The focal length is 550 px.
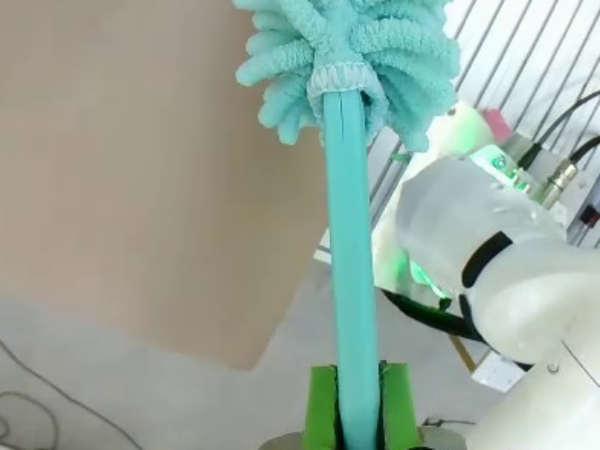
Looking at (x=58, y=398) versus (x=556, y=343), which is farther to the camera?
(x=58, y=398)

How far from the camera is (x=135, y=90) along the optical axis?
415 mm

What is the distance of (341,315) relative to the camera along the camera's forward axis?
125mm

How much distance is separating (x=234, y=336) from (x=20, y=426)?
147.3 centimetres

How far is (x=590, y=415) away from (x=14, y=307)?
4.925 ft

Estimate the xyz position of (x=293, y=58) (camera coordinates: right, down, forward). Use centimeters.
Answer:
(-0.2, -3.9, 12.8)

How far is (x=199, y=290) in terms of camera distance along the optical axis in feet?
1.609

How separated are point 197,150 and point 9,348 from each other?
135.9cm

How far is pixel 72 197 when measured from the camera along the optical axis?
0.442 m

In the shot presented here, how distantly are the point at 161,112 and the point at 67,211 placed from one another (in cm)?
11.9

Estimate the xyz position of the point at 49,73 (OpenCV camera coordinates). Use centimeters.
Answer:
(-19.9, -12.0, 40.0)

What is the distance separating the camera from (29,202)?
0.438m

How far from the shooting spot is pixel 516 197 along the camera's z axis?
1.710 ft

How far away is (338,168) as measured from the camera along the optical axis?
124 mm

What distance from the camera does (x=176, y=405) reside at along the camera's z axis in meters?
1.602

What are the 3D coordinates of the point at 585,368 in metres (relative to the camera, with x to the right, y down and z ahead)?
(0.180, 0.090, 0.311)

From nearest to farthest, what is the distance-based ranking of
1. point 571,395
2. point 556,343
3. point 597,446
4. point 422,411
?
point 597,446 → point 571,395 → point 556,343 → point 422,411

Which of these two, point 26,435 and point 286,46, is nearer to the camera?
point 286,46

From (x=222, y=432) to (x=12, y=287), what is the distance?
1.338 meters

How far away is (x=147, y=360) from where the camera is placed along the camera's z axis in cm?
153.0

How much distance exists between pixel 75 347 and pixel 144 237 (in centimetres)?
119.4

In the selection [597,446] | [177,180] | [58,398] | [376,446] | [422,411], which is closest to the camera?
[376,446]

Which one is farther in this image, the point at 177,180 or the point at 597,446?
the point at 177,180
